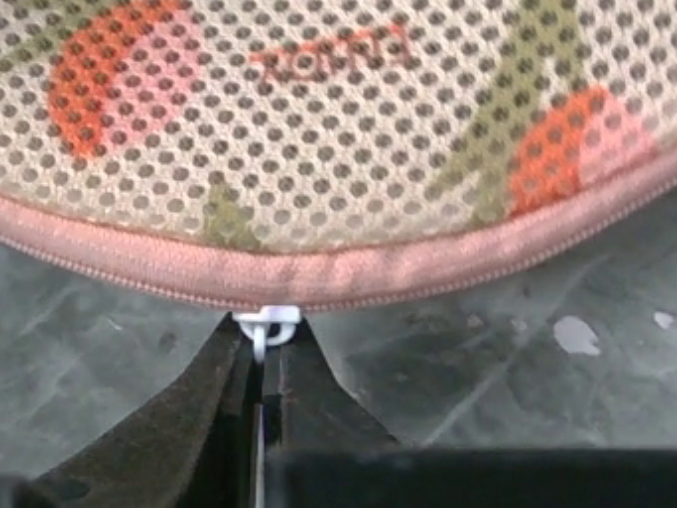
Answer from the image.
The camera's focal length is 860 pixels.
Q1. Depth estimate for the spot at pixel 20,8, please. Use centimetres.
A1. Roughly 12.8 cm

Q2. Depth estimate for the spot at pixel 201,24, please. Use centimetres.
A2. Roughly 12.6 cm

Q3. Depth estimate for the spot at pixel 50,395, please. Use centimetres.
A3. Roughly 19.1 cm

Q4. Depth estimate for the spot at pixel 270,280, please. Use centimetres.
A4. Roughly 12.1 cm

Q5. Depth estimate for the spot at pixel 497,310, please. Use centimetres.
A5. Roughly 16.5 cm

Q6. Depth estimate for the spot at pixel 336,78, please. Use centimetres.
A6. Roughly 12.2 cm

